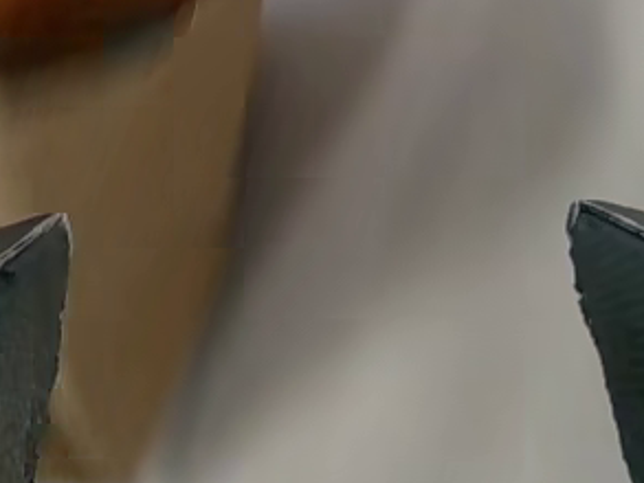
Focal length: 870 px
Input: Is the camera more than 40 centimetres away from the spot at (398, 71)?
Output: No.
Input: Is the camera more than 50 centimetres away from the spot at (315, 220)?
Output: No.
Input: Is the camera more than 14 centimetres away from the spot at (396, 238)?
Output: Yes.
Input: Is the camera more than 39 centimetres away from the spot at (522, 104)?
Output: No.
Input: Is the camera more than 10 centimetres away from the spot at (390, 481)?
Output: Yes.
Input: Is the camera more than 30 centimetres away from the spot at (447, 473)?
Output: No.
